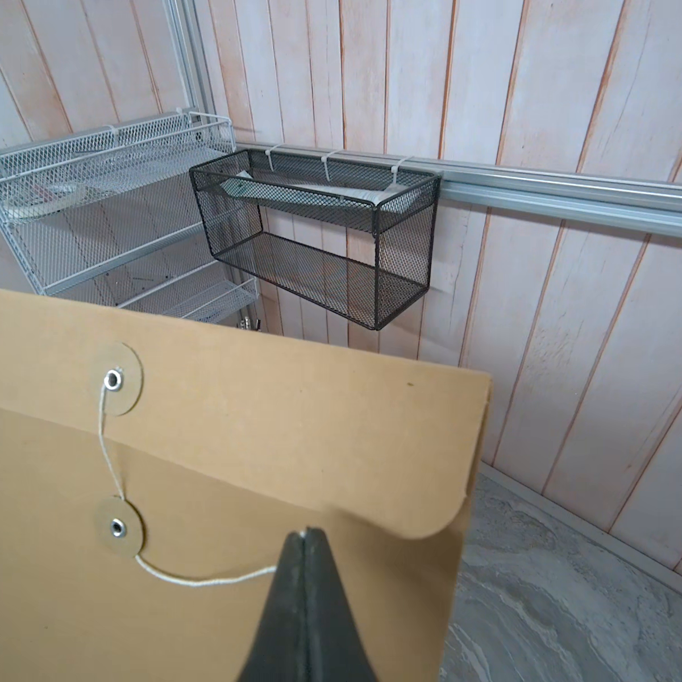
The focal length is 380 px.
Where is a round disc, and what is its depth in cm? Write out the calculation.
Location: (116, 519)
Endpoints: (96, 507), (143, 545)
Span in the image = sqrt((143 - 96)^2 + (545 - 507)^2) = 60 px
Real span ≈ 2.4 cm
Distance from the camera = focal length * real span / span in the image = 380 * 2.4 / 60 = 15.2 cm
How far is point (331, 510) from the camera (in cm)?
10.6
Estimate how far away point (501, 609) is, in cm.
42.3
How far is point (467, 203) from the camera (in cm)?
45.2
